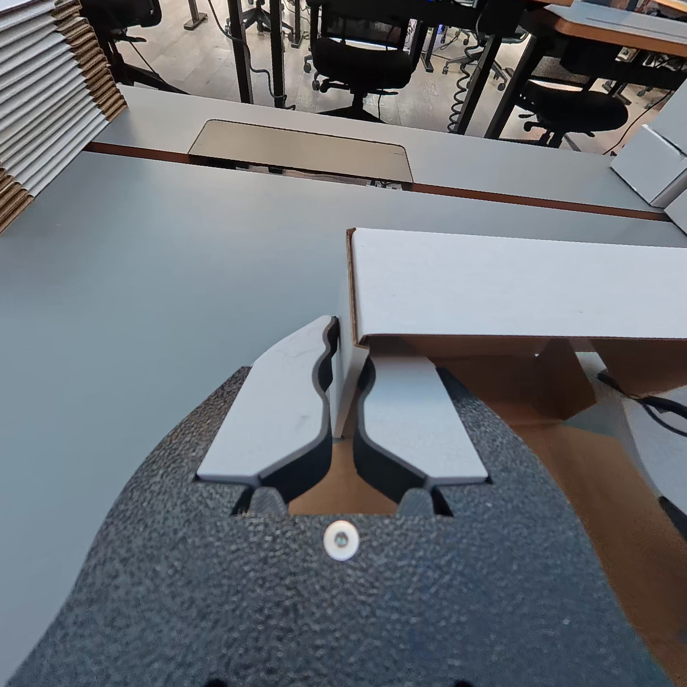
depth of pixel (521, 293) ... 90 mm
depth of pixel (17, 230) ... 224 mm
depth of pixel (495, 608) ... 42 mm
